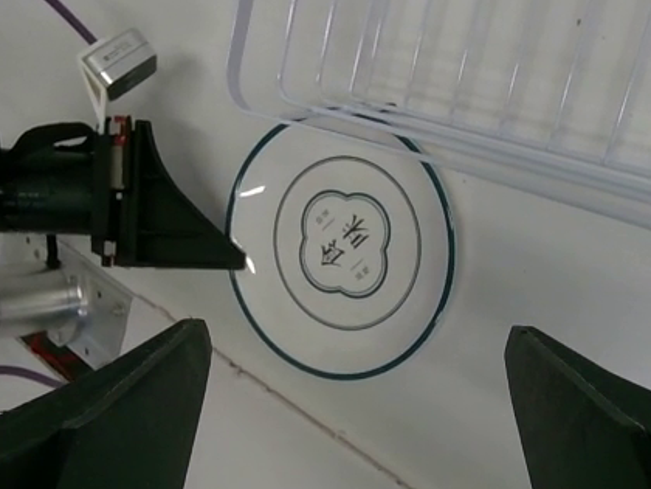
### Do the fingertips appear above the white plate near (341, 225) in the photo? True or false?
False

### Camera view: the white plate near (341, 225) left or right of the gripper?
Left

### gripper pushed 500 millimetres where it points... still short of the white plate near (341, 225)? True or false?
False

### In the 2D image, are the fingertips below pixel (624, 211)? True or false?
True

